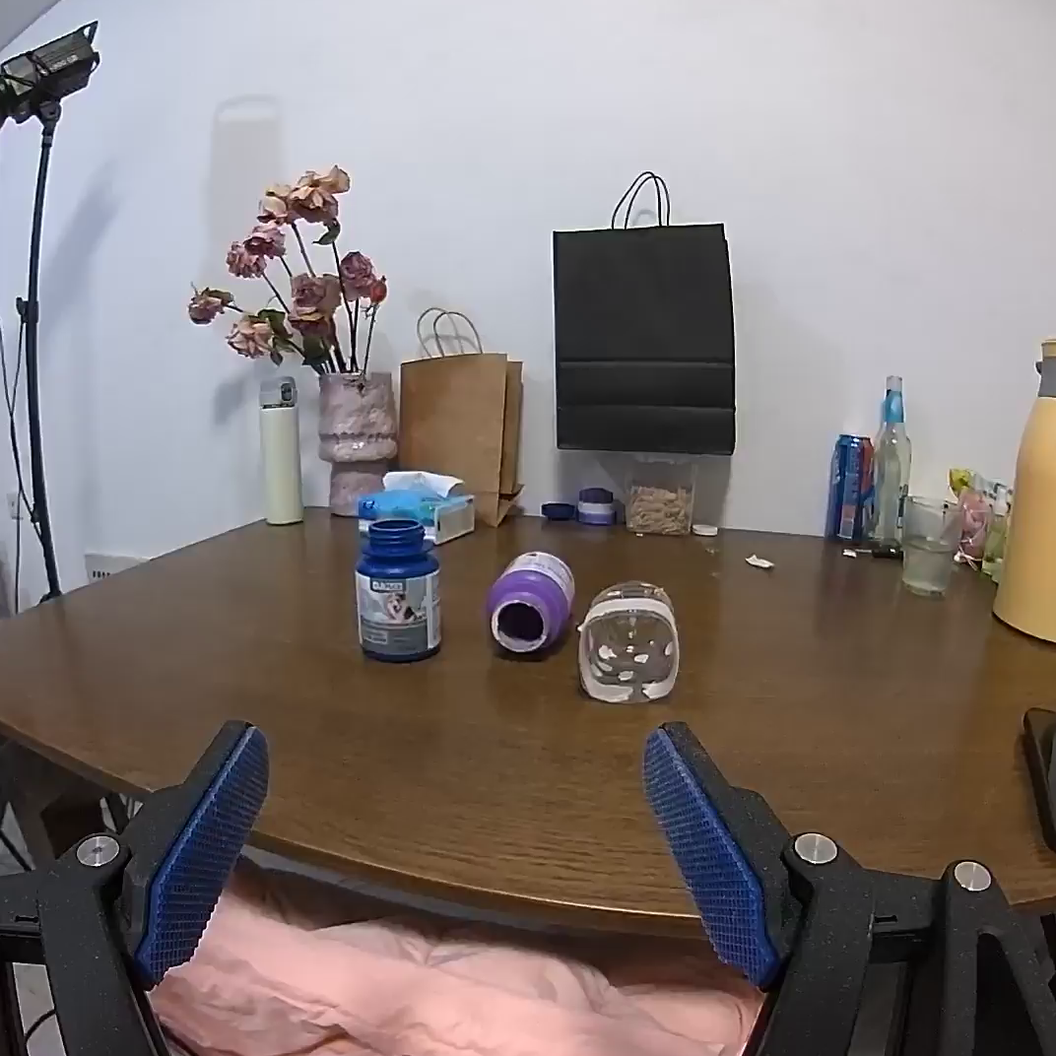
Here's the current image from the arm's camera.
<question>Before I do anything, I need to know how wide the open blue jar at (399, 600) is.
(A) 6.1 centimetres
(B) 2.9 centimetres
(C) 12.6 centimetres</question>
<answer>A</answer>
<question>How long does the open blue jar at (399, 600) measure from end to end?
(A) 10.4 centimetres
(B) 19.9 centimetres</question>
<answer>A</answer>
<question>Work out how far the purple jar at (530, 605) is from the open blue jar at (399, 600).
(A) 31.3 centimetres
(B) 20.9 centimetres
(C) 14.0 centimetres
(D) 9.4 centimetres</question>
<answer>D</answer>
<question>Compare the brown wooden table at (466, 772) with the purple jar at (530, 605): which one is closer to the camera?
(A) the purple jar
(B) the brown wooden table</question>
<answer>B</answer>
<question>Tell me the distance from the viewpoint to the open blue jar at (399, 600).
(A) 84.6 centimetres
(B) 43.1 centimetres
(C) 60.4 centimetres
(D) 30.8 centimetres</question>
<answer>B</answer>
